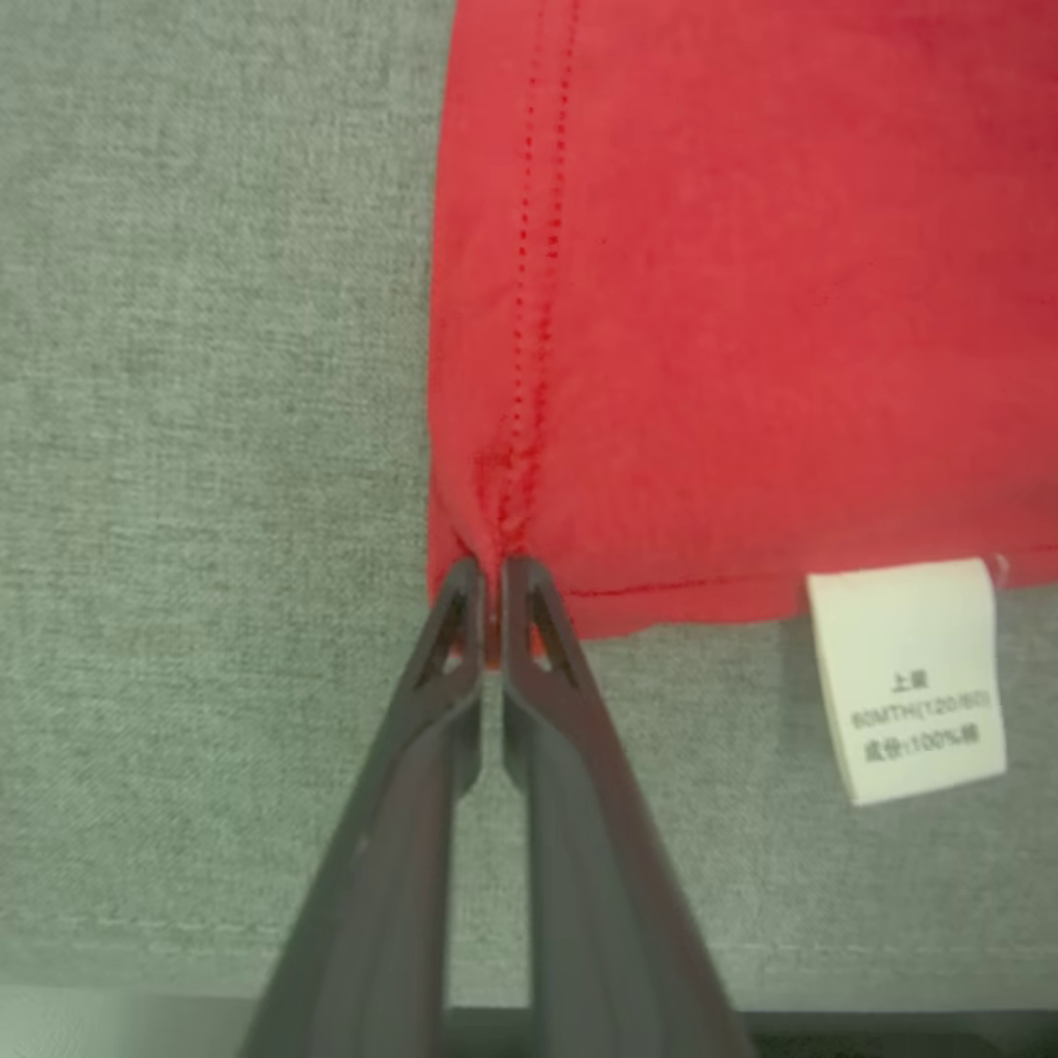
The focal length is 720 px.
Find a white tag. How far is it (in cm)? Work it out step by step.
Position in the image: (904, 619)
Opposite edges: (897, 567), (925, 790)
Size in pixels = √((925 − 897)² + (790 − 567)²) = 225 px
Real size ≈ 3.1 cm
Distance = focal length × real size ÷ size in pixels = 720 × 3.1 ÷ 225 = 9.9 cm
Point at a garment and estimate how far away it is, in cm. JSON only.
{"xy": [930, 281], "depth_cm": 10.9}
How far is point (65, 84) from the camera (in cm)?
10.7
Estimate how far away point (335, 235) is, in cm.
10.6
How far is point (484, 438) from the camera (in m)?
0.107
